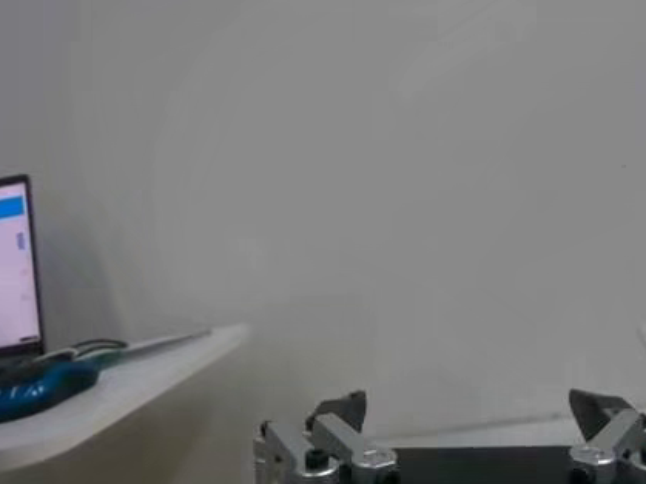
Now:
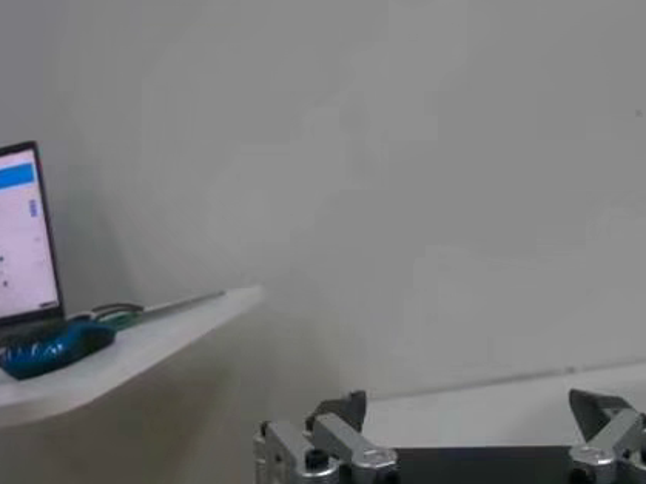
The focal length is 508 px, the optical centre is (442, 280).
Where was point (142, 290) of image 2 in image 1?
[127, 325]
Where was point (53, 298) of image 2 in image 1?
[34, 332]
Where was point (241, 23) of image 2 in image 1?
[240, 69]
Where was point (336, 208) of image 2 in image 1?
[327, 250]
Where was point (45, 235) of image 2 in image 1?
[31, 268]
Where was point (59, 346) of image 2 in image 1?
[40, 388]
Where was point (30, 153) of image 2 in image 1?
[21, 186]
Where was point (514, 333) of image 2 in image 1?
[500, 379]
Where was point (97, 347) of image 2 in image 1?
[80, 389]
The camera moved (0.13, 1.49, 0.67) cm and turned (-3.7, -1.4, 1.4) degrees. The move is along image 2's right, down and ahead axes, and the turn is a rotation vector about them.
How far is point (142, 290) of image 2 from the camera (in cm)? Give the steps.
Same point in image 1: (127, 325)
Lens distortion: small
Without the rotation = (127, 325) rotated by (3.7, 1.4, -1.4) degrees = (146, 299)
Shift in y = 299 - 290 = 9 px, too small to triangulate
Depth by eye ≈ 78.3 cm
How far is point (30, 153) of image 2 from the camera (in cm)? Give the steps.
Same point in image 1: (21, 186)
Lens distortion: too large to triangulate
Depth by eye ≈ 68.4 cm
